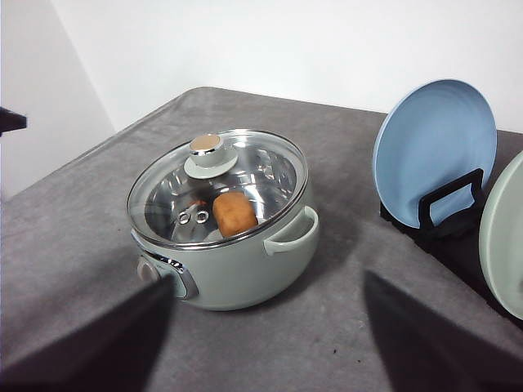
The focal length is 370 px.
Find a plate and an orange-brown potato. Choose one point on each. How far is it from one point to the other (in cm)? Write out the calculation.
Plate: at (438, 135), depth ≈ 51.3 cm
Orange-brown potato: at (233, 211), depth ≈ 49.1 cm
Difference in the image plane ≈ 30.1 cm
Depth difference = 51.3 − 49.1 = 2.2 cm
Distance = √(difference in the image plane² + depth difference²) = √(30.1² + 2.2²) = 30.2 cm
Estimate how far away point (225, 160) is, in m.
0.46
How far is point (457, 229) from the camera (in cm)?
50.6
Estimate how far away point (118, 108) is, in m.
1.52
